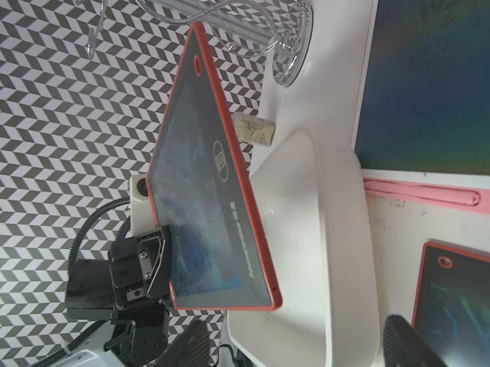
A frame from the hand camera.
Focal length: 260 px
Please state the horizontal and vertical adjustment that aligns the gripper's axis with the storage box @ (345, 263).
right by 2 in, down by 3 in
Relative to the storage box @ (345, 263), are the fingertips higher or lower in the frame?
lower
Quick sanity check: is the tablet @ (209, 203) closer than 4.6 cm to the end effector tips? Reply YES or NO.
NO
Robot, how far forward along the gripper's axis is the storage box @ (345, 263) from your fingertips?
4 in
